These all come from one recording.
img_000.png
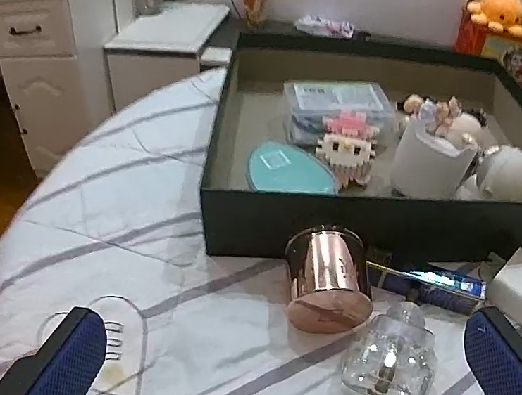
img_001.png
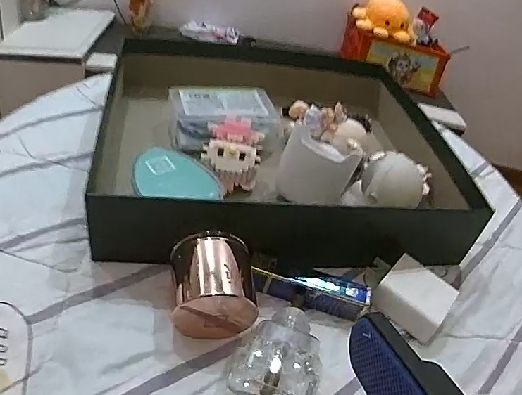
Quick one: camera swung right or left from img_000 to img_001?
right
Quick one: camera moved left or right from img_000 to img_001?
right
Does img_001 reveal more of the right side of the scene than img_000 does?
yes
